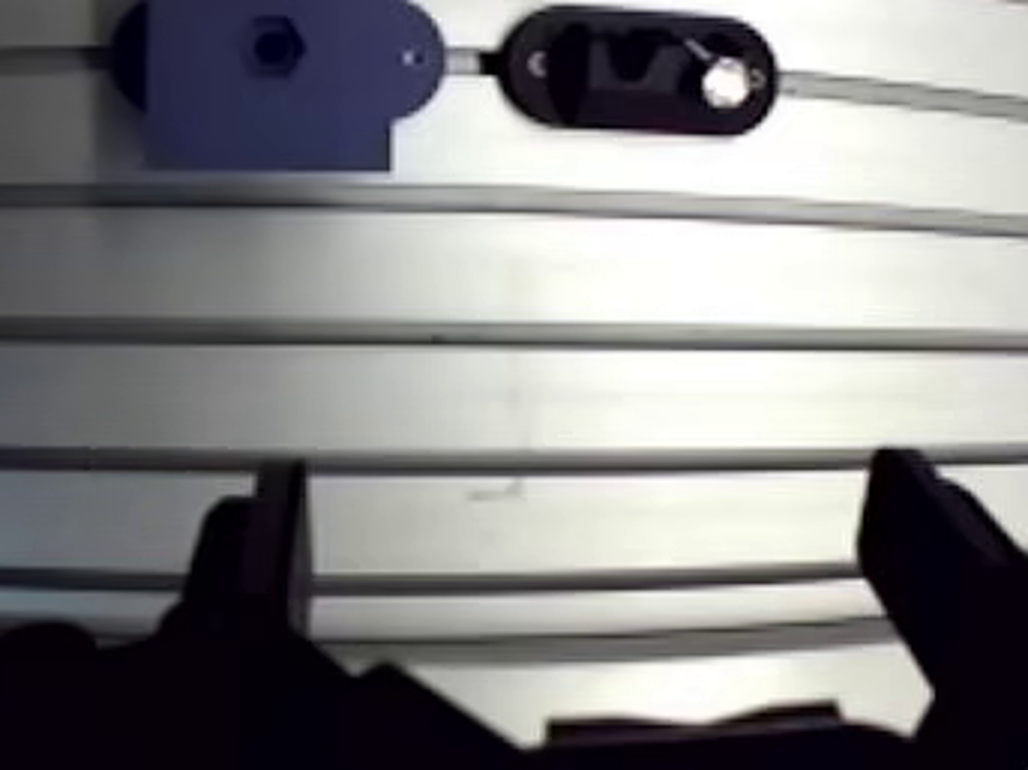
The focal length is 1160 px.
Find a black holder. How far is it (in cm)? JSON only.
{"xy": [636, 73], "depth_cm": 37.5}
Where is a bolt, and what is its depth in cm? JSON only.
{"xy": [726, 76], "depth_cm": 36.0}
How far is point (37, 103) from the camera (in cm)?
39.9
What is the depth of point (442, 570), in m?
0.45
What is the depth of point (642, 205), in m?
0.42
